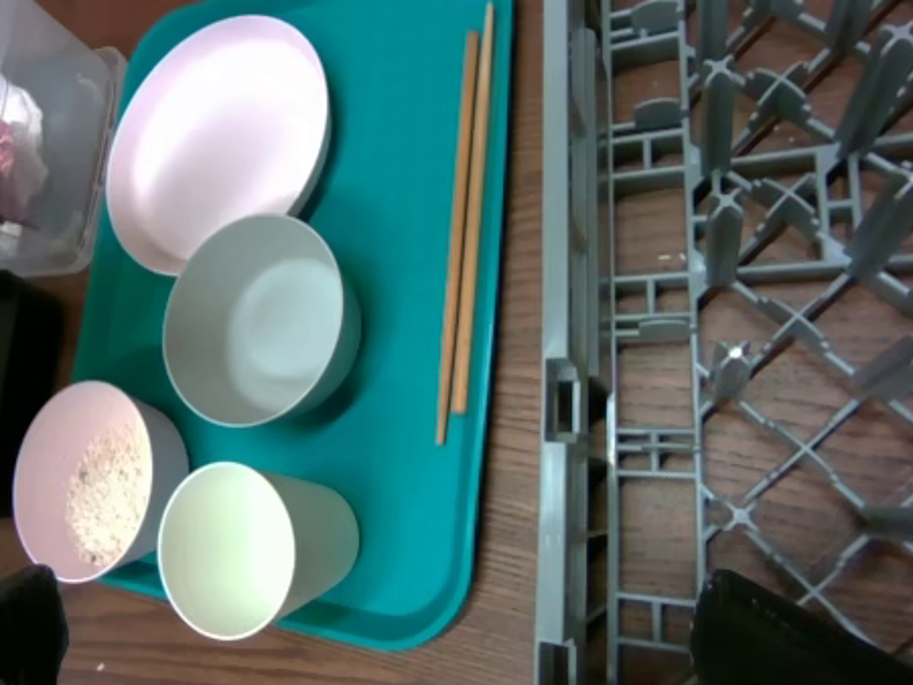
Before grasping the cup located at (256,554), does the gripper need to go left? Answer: Yes
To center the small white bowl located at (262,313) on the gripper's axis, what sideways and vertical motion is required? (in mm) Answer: You'd move 72 mm left and 72 mm down.
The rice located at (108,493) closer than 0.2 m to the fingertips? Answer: No
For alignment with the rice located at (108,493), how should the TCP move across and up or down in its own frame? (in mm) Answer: It's 178 mm left and 187 mm down in the gripper's frame.
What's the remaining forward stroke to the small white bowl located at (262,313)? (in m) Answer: 0.314 m or so.
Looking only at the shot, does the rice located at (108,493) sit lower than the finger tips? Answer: No.
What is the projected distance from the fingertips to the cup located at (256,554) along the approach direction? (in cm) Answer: Something like 17.1 cm.
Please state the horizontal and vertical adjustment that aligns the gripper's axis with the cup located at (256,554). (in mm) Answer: The sideways and vertical offset from the gripper's axis to the cup located at (256,554) is 57 mm left and 139 mm down.
